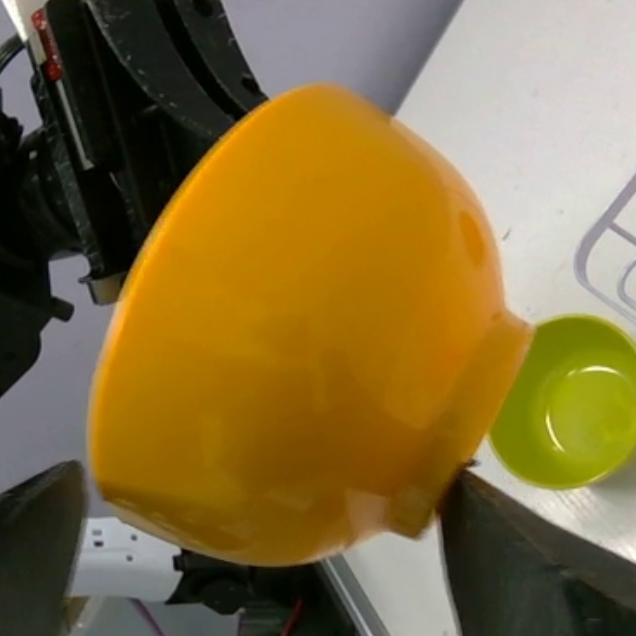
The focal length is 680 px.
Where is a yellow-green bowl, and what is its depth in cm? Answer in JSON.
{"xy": [574, 416], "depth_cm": 46.8}
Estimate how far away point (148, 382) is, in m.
0.112
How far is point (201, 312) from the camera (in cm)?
10.9
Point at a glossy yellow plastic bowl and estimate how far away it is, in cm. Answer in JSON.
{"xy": [312, 350], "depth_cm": 11.2}
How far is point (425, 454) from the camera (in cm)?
12.8
